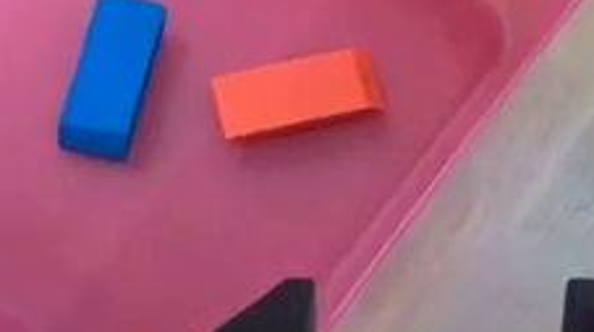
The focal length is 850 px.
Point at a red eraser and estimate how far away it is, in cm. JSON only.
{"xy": [297, 95], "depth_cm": 25.5}
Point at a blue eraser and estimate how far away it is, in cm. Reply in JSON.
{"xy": [113, 71], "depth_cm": 25.1}
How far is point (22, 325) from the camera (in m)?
0.238
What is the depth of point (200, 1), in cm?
27.1
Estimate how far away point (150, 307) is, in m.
0.243
